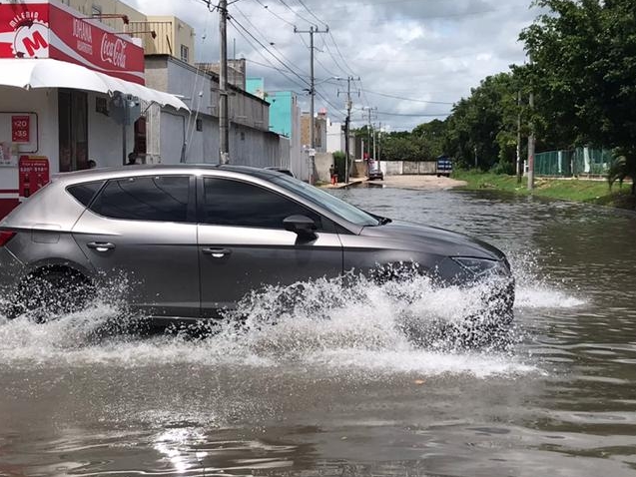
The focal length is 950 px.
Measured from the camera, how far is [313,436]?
525cm

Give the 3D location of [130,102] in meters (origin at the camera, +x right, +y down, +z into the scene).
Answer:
(-4.39, -3.18, 22.51)

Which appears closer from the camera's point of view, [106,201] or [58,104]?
[106,201]

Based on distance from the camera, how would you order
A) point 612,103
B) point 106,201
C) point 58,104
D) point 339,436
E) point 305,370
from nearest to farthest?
point 339,436 < point 305,370 < point 106,201 < point 58,104 < point 612,103

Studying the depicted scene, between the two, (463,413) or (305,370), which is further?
(305,370)

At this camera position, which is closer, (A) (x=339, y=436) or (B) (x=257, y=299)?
(A) (x=339, y=436)

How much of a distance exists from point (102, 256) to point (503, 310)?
3.26 metres

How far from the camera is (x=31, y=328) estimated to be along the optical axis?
795cm

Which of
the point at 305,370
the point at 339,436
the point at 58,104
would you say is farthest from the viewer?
the point at 58,104

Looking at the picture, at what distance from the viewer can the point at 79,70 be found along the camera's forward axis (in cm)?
1889

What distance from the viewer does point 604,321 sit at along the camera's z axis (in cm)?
918

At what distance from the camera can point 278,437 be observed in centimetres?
524

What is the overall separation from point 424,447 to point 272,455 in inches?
31.7

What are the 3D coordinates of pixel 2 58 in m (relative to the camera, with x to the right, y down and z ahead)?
(-6.24, -3.57, 19.15)

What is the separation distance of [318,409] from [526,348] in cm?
259

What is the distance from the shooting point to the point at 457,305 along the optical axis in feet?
23.9

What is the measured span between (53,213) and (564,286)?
657 cm

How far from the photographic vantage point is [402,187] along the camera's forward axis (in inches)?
2490

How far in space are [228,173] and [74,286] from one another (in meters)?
1.57

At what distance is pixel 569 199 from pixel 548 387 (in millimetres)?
36377

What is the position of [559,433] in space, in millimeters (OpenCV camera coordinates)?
(1362, 1101, 5317)

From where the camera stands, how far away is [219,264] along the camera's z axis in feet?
25.0

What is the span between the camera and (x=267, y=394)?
6.18 m
